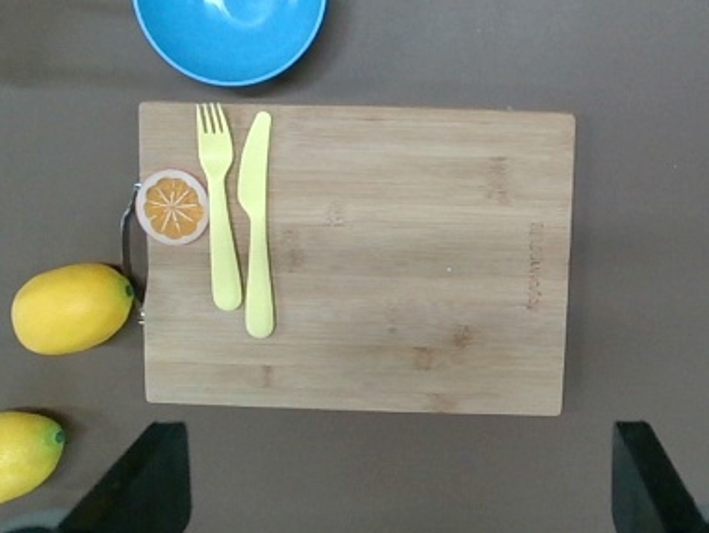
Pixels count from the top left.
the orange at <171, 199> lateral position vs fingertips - left 199 millimeters
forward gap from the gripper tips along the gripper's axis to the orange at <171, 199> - 380 millimeters
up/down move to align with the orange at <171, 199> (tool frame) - up 4 millimeters
